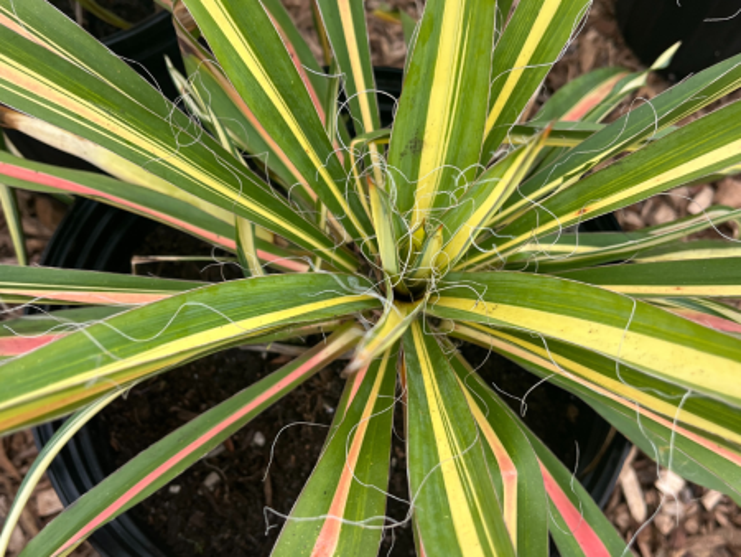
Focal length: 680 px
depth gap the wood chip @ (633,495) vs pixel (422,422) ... 20.1 cm
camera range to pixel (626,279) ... 29.9 cm
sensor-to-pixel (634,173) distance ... 27.9 cm
